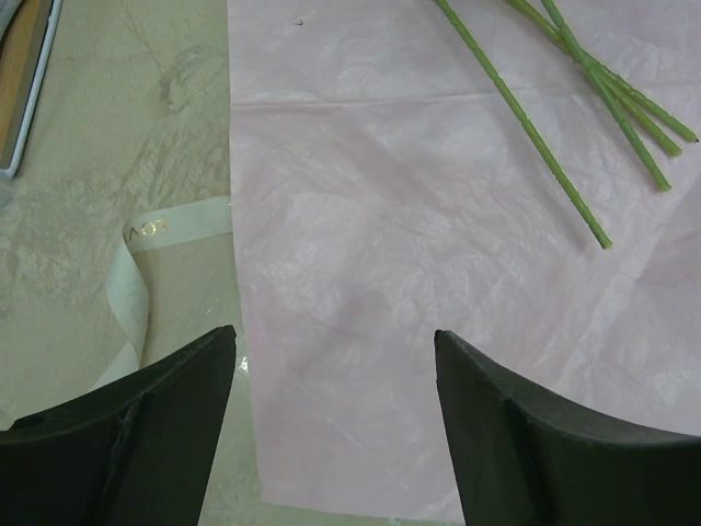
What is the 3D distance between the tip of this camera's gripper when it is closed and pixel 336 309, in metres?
0.13

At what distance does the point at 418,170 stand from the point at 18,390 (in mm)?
317

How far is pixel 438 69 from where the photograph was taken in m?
0.27

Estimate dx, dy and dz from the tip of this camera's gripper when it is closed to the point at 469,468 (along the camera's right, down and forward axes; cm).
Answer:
(3.6, 2.6, -4.3)

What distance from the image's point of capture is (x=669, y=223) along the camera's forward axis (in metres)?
0.27

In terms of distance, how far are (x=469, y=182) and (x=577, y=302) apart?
0.340 feet

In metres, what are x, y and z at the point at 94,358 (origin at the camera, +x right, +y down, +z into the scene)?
(-0.182, 0.064, 0.293)

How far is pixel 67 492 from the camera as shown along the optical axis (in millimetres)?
61

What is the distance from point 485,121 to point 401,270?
0.357 ft

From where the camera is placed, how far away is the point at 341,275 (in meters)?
0.28

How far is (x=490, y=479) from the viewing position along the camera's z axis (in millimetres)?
90

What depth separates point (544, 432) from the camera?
0.214 ft

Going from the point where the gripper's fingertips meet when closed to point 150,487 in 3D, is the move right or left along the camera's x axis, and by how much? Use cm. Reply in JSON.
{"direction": "left", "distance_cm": 3.4}

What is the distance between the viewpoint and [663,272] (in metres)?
0.27

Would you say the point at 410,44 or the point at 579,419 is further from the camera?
the point at 410,44

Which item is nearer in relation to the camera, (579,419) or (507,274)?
(579,419)

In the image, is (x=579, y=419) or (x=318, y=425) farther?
(x=318, y=425)

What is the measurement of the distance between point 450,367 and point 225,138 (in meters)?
0.23

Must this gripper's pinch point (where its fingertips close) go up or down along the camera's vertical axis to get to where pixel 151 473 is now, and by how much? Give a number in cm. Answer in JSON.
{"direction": "down", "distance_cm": 1.8}

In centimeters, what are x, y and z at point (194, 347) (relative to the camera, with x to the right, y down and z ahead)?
(-4.6, 2.3, 11.9)

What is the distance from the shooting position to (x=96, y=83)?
0.29m

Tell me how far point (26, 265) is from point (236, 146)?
17.0 cm

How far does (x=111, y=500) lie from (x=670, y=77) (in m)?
0.34

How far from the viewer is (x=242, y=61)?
0.914 feet

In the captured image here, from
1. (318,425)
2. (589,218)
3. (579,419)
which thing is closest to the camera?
(579,419)

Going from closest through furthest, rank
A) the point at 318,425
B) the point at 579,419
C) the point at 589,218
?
the point at 579,419
the point at 589,218
the point at 318,425

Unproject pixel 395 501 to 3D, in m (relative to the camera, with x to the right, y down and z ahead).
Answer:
(0.026, 0.157, 0.283)
